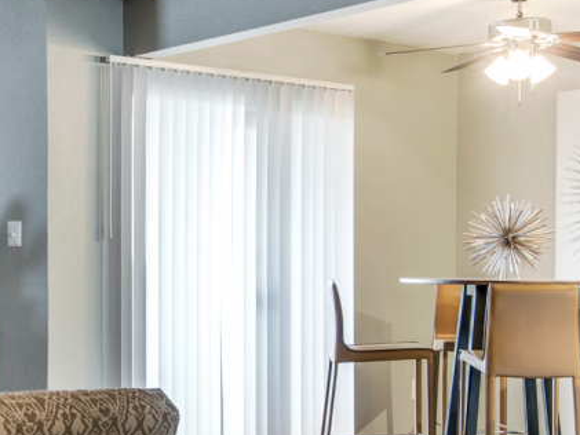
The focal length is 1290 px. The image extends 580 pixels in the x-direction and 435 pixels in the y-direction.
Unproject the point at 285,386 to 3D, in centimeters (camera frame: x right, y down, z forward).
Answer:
(-4, 78, 597)

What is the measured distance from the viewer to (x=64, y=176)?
17.0ft

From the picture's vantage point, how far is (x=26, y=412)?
6.70ft

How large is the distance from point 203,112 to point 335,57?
97 centimetres

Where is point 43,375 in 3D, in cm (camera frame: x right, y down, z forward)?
(-101, 64, 513)

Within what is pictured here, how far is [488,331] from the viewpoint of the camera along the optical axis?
4.47 metres

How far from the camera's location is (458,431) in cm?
492

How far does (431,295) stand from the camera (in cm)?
665

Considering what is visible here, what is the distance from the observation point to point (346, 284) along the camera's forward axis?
6.21m

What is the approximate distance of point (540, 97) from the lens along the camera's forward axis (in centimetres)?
642

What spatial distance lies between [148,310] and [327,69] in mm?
1624

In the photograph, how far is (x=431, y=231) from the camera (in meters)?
6.73

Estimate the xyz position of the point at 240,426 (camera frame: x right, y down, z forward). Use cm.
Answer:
(-24, 94, 579)

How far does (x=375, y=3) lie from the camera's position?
432 cm

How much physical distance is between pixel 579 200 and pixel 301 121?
1341mm
